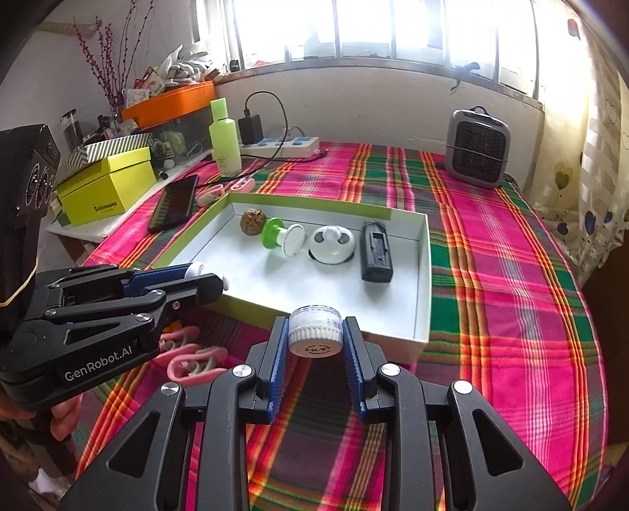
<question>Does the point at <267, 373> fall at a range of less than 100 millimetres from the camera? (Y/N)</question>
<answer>Y</answer>
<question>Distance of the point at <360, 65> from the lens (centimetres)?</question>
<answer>43.6 centimetres</answer>
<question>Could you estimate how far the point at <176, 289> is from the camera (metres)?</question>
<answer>0.121 metres</answer>
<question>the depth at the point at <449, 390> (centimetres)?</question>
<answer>6.3 centimetres</answer>
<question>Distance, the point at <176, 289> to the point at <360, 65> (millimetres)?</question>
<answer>622 millimetres</answer>
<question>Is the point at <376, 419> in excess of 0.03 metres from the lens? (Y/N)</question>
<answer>Y</answer>
